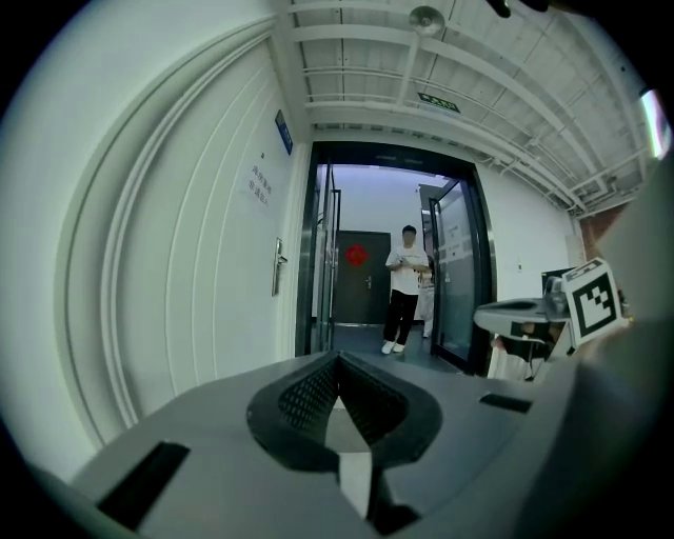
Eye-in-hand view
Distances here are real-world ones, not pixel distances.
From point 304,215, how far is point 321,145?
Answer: 3 feet
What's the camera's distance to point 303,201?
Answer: 4 feet
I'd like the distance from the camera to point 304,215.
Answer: 4 feet
